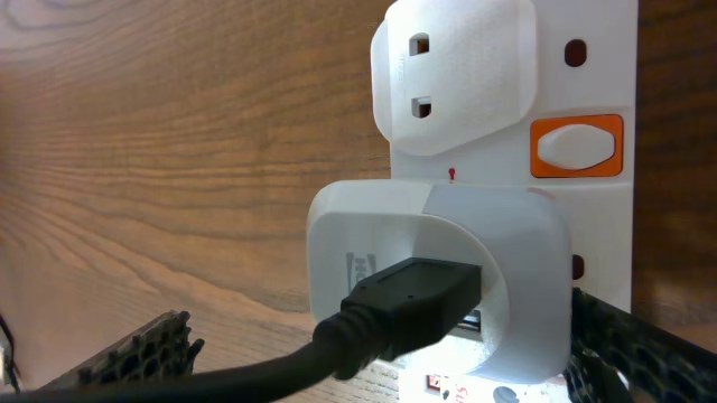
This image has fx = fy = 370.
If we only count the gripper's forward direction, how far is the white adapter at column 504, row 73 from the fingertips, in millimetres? Something like 30 millimetres.
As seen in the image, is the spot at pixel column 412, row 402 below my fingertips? Yes.
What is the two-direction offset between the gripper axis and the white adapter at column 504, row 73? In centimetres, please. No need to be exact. It's 4 centimetres right and 6 centimetres up in the gripper's frame.
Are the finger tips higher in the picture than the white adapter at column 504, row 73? No.
